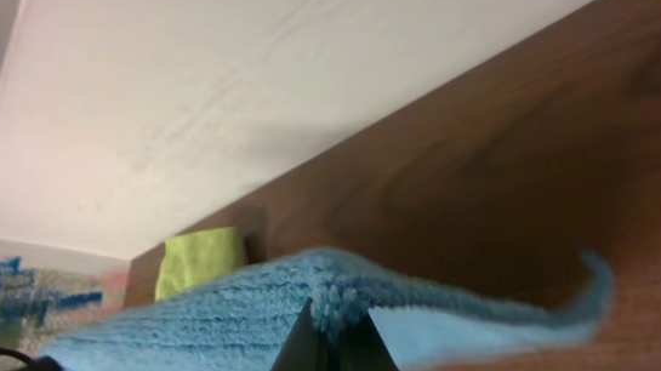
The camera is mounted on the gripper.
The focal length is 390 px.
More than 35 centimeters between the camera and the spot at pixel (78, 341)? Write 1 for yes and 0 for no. 0
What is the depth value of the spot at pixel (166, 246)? 59.9 centimeters
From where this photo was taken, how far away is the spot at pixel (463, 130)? 38.6 centimeters
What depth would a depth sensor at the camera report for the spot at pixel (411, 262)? 38.5 centimeters
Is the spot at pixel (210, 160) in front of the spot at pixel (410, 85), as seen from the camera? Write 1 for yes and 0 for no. 0
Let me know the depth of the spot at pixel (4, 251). 102.9 centimeters
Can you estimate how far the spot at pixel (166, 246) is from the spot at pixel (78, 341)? 40.5 centimeters
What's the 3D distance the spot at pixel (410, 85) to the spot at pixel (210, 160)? 33.0 centimeters
